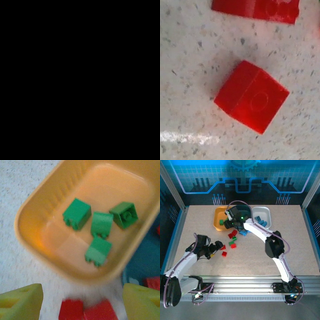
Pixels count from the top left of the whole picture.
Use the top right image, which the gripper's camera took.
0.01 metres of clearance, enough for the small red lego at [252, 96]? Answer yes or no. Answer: No.
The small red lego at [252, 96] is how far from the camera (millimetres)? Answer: 156
